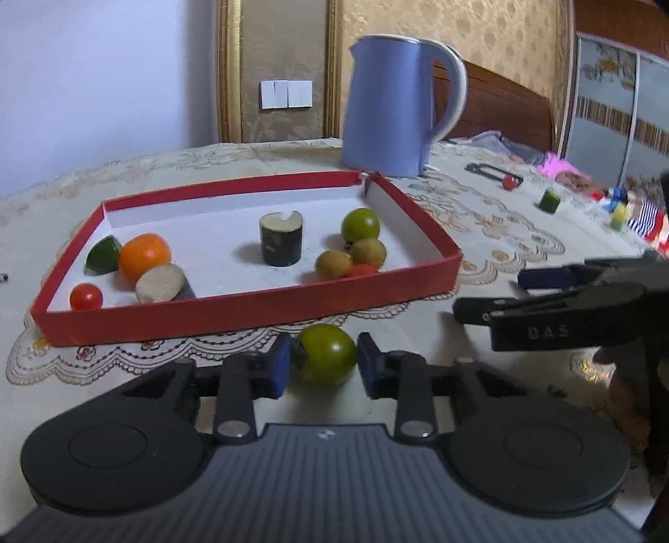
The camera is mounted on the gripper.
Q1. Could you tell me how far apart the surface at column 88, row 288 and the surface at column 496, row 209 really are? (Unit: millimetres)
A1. 473 millimetres

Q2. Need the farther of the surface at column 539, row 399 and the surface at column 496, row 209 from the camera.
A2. the surface at column 496, row 209

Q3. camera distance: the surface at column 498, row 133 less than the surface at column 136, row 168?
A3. no

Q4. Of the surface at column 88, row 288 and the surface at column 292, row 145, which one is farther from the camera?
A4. the surface at column 292, row 145

